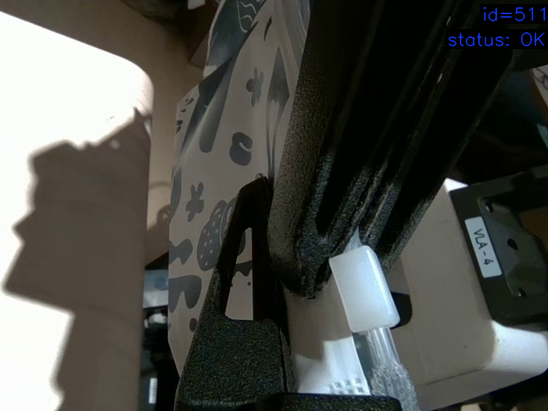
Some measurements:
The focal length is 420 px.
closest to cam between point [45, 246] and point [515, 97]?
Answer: point [45, 246]
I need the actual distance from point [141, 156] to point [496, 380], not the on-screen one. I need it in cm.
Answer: approximately 29.1 centimetres
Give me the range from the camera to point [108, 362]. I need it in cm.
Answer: approximately 23.2 centimetres
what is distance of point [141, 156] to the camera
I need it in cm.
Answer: approximately 31.5 centimetres
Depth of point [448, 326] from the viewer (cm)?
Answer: approximately 28.1 centimetres
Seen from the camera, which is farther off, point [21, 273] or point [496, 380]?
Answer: point [496, 380]
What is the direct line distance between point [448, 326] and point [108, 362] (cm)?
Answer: approximately 21.2 centimetres
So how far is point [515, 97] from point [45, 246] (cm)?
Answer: approximately 206.5 centimetres
